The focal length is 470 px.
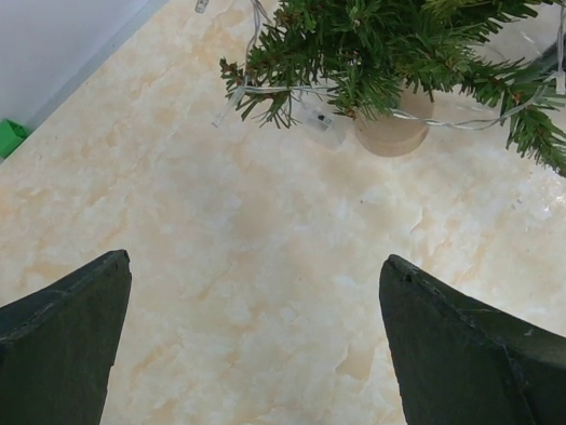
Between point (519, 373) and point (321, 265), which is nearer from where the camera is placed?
point (519, 373)

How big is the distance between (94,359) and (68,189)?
48.9 centimetres

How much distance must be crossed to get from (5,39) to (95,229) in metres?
0.24

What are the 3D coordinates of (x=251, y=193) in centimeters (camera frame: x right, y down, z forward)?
(-3.5, -2.1, 50.0)

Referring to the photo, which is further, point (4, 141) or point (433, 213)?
point (4, 141)

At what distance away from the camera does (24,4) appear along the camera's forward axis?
1.579 ft

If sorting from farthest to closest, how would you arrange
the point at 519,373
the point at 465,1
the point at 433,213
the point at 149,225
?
1. the point at 149,225
2. the point at 433,213
3. the point at 465,1
4. the point at 519,373

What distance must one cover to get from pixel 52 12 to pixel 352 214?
0.41 m

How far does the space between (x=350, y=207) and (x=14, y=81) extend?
1.419 ft

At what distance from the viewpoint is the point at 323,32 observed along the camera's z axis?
0.19 metres

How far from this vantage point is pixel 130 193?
1.746 feet

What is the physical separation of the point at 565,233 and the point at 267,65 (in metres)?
0.35

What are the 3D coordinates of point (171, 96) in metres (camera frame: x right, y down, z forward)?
(-0.132, -0.136, 0.539)

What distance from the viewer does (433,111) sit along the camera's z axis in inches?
18.41

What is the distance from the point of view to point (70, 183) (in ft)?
1.81

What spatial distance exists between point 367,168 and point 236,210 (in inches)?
5.66

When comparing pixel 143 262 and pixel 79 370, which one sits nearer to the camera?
pixel 79 370

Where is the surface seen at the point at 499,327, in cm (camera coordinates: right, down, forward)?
(4.1, 2.2, 9.1)

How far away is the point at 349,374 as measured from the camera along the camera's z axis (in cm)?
45.0

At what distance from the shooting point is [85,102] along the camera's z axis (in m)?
0.57

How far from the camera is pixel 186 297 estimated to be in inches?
19.59

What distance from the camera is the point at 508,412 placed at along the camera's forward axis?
7.6 centimetres

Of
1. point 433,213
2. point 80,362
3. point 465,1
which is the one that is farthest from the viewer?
point 433,213
